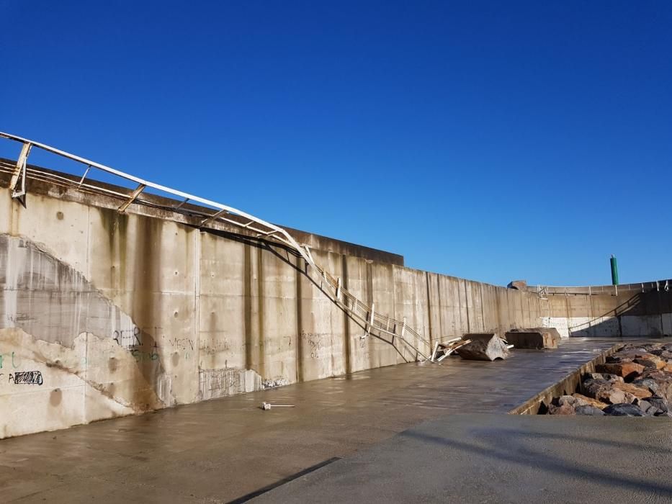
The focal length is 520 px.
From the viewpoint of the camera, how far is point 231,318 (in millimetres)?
11297

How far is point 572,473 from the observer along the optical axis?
4594 millimetres

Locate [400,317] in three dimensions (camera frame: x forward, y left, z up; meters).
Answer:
(19.30, -2.40, -2.42)

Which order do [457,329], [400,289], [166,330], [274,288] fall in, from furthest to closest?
1. [457,329]
2. [400,289]
3. [274,288]
4. [166,330]

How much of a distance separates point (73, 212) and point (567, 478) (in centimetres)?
765

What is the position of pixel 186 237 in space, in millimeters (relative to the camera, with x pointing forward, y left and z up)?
(10359, 2966, 279)

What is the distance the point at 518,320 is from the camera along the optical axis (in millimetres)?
35281

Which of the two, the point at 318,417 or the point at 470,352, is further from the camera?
the point at 470,352

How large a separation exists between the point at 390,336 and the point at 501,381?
6.11m

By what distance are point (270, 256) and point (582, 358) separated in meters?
12.7

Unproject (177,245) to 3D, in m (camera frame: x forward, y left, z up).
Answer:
(10.09, 3.07, 0.13)

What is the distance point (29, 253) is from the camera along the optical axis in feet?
24.9

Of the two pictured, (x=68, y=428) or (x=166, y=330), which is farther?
(x=166, y=330)

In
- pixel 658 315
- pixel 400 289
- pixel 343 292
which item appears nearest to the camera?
pixel 343 292

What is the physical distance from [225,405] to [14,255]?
441cm

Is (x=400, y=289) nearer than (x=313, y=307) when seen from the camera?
No

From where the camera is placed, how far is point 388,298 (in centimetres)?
1856

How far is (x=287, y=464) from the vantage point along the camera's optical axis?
18.1ft

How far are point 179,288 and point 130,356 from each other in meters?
1.65

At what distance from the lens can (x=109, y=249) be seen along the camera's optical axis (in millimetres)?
8734

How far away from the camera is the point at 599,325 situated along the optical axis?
41.8 meters

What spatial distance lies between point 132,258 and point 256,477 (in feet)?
17.5

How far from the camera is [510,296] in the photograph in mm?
34344
